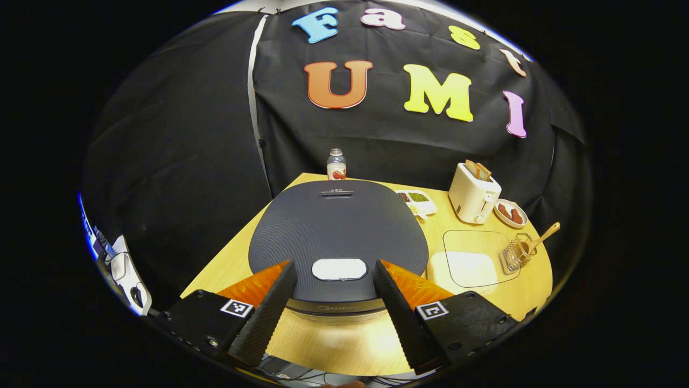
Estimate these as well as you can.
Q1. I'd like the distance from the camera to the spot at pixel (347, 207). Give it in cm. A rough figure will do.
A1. 22

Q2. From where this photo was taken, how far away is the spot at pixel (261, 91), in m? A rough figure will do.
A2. 0.66

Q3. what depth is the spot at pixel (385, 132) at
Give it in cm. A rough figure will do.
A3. 72

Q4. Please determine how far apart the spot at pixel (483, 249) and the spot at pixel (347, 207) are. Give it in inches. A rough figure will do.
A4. 17

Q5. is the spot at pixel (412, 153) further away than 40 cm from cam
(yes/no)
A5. yes

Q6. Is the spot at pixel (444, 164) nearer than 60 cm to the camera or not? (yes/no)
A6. no

